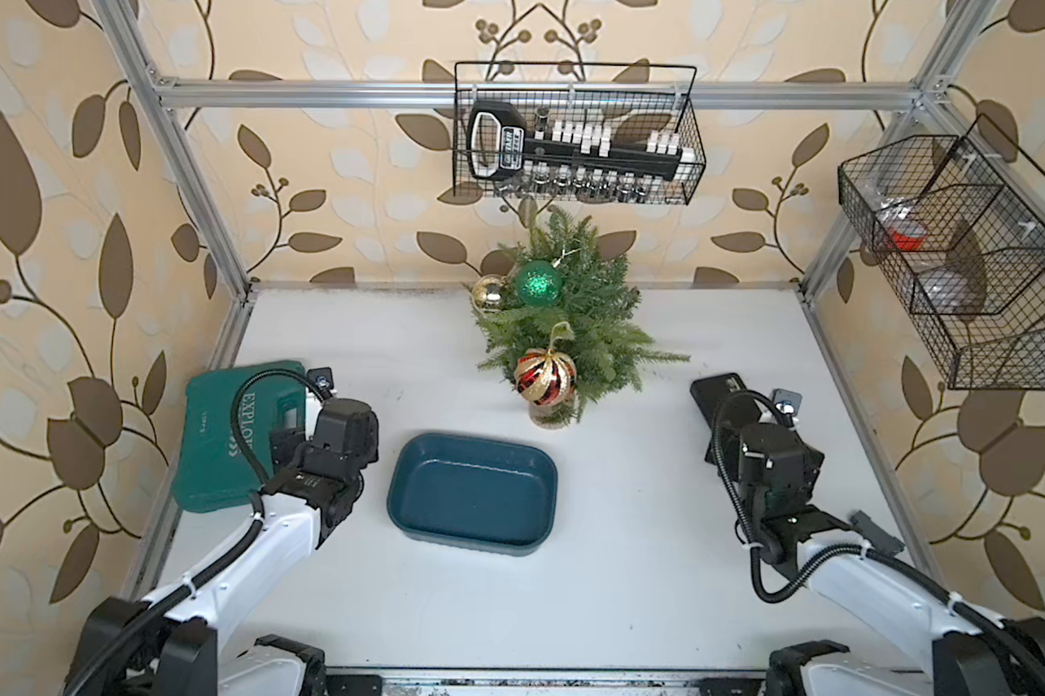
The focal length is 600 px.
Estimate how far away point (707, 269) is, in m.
1.250
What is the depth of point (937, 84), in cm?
90.4
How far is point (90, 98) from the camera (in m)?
0.829
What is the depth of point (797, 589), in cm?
58.3
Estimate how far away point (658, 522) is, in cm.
91.6
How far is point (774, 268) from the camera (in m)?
1.240
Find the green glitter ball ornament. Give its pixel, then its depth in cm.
(539, 283), 71.8 cm
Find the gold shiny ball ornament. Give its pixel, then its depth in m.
(490, 293), 0.799 m
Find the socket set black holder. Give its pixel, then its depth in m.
(499, 145), 0.868 m
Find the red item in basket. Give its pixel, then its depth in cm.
(906, 235), 82.7 cm
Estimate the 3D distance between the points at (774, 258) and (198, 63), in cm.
109.2
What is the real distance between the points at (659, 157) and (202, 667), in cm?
78.0
